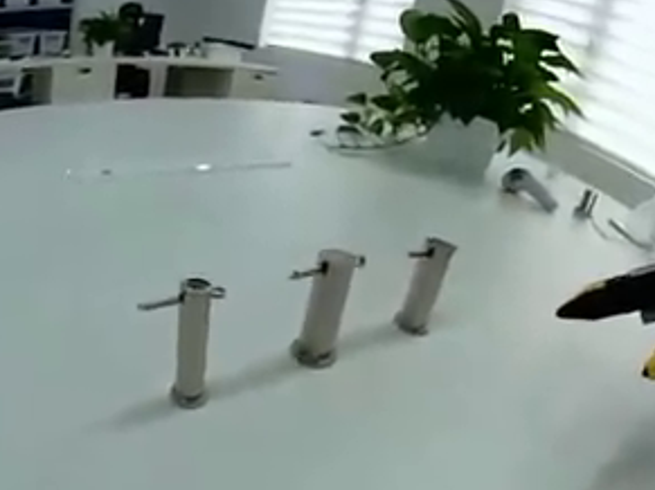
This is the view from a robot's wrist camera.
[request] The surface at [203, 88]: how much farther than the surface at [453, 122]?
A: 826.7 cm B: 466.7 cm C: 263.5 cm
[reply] C
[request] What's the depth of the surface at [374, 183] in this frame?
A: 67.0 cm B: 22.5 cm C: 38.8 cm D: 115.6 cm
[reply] A
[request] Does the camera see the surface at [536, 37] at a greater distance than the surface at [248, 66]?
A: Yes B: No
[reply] B
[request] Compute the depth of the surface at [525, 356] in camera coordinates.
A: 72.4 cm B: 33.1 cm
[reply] B
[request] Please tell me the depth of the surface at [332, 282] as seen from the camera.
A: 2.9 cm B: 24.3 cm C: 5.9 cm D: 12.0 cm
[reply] B
